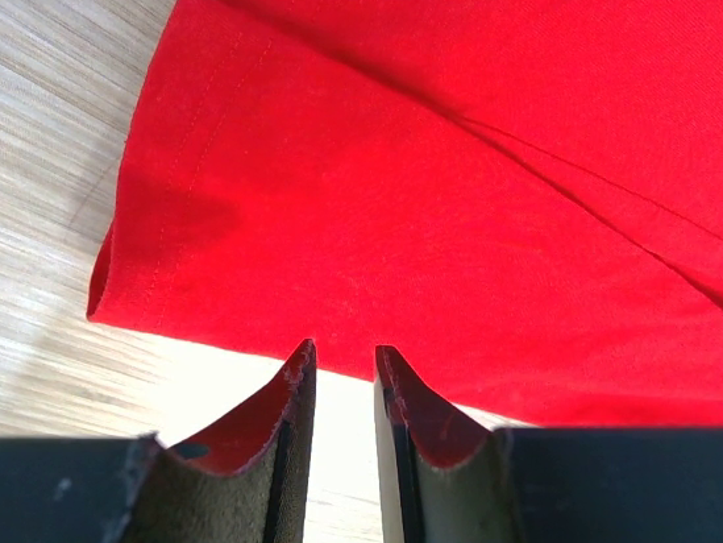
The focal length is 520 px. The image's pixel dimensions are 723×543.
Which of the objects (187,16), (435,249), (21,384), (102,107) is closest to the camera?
(187,16)

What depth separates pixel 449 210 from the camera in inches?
6.66

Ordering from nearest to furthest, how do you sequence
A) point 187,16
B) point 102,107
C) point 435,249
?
point 187,16
point 102,107
point 435,249

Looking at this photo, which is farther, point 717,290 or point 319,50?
point 717,290

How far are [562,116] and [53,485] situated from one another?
15.6 cm

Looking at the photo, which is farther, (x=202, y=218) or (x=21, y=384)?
(x=21, y=384)

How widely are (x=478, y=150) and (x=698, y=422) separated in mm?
235

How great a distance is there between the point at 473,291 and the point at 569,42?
9.1 cm

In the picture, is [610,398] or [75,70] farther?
[610,398]

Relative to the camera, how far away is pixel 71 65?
0.129 m

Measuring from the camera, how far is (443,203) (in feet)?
0.548

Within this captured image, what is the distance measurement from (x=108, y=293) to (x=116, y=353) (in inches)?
2.70

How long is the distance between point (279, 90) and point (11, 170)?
0.081m

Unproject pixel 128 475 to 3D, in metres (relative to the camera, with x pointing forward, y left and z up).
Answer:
(0.032, 0.015, -0.013)

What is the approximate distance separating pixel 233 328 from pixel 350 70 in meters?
0.095

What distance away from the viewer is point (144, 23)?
4.94 inches

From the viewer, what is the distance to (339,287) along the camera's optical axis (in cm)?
18.5

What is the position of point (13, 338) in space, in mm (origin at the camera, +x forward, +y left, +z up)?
(185, 127, -24)

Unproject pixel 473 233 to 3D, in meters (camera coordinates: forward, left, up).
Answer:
(0.178, -0.038, 0.013)

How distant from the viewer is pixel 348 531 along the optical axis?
340mm

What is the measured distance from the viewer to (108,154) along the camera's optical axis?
0.146m

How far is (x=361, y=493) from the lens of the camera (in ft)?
1.002

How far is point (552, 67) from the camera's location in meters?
0.142
